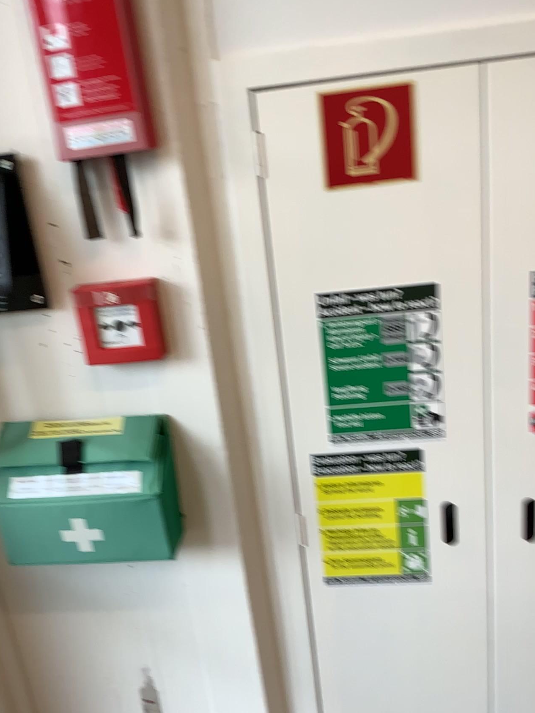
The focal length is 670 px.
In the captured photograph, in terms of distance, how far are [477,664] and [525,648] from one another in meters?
0.10

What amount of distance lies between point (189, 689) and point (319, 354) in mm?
770

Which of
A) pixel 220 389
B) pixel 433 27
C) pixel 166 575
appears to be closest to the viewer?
pixel 433 27

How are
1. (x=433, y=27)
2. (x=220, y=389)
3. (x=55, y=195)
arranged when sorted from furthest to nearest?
1. (x=220, y=389)
2. (x=55, y=195)
3. (x=433, y=27)

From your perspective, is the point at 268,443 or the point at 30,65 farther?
the point at 268,443

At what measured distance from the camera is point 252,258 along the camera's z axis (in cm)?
114

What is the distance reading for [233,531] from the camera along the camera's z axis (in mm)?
1260

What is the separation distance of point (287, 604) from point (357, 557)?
18 centimetres

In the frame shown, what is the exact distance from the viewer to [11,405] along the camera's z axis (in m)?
1.22

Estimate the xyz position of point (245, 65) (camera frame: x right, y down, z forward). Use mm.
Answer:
(-33, -450, 1052)

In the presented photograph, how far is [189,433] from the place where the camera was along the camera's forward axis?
120 cm

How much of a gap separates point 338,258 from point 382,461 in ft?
1.25

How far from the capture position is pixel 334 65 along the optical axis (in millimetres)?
1039

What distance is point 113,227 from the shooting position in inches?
43.4

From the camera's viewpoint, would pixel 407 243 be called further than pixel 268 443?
No

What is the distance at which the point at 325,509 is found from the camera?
1271 mm

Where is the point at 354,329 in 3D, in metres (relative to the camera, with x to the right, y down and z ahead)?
(0.15, -0.05, 1.16)

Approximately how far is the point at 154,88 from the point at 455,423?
0.75 meters

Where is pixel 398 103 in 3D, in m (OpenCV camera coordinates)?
(0.20, -0.39, 1.05)

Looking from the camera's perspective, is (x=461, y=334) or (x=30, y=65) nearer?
(x=30, y=65)

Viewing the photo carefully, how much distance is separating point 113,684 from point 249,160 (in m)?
1.09

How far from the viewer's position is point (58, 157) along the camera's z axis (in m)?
1.06

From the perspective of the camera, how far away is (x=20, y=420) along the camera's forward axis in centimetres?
122
